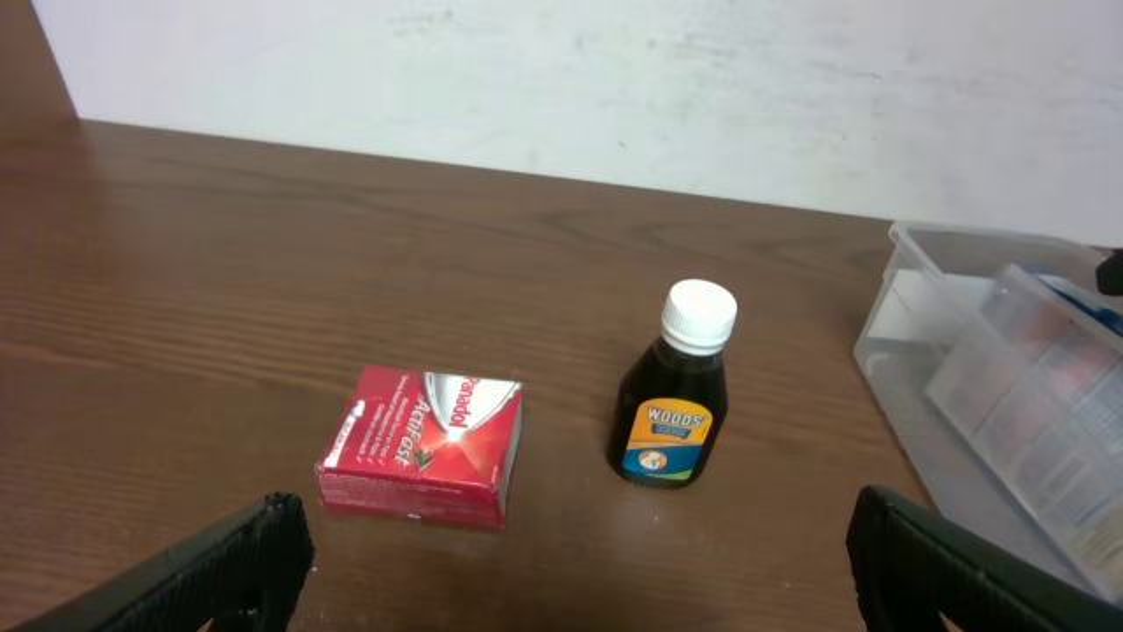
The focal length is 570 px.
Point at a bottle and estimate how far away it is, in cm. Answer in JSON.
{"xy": [672, 404], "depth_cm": 26.2}
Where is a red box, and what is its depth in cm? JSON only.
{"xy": [418, 457], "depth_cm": 26.1}
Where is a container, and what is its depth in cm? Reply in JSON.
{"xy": [992, 366], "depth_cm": 27.7}
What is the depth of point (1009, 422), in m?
0.266
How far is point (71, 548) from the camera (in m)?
0.244
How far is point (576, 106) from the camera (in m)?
0.561
